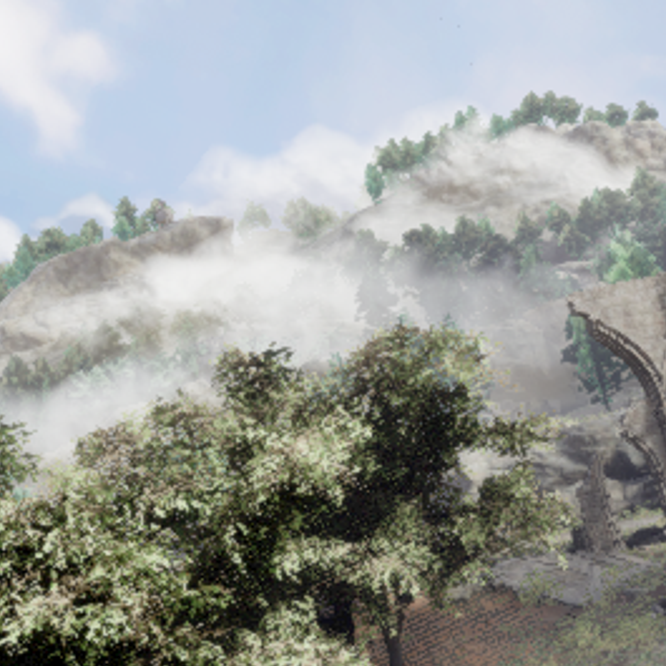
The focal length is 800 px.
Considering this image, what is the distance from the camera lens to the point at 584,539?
29246 millimetres

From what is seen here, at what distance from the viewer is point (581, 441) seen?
4583 centimetres

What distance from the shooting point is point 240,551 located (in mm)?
12649

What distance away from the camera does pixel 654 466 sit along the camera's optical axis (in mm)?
29419

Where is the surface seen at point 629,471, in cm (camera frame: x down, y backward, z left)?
(782, -4434, -1666)

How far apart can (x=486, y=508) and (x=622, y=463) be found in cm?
2921

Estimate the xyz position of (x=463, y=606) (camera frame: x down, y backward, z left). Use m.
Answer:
(9.49, -27.52, -4.56)

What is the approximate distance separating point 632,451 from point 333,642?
33599mm

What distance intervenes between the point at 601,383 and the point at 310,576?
5695 centimetres

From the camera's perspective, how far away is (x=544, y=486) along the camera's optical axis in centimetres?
4537

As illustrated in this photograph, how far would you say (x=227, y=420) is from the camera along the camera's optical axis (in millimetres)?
14754

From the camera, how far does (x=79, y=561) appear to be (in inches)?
434

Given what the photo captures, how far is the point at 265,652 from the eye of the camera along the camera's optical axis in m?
15.0

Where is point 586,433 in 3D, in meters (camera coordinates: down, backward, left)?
(5.87, -45.63, -14.67)

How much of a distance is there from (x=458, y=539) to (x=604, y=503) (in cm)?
1275

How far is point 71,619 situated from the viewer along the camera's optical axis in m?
9.11
